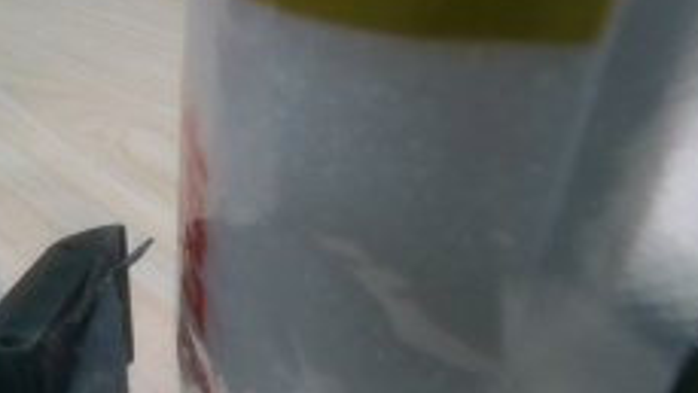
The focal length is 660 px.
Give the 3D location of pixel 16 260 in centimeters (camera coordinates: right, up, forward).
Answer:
(-11.7, -2.2, 21.9)

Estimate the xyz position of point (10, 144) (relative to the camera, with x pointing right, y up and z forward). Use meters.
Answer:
(-0.154, 0.024, 0.286)

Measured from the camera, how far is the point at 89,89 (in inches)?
13.43

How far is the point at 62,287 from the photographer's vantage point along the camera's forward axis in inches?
2.93

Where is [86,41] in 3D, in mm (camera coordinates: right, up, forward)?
(-163, 97, 399)

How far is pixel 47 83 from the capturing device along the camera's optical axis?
344 mm

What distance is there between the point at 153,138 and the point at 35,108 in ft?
0.230

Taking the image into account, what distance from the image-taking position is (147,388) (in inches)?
7.03

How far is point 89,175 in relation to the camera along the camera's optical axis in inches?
10.63

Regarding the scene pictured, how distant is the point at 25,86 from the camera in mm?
337

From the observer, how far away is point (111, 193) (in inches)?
10.21

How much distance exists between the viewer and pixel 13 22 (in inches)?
16.36

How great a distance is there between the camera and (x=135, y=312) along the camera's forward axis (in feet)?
0.668
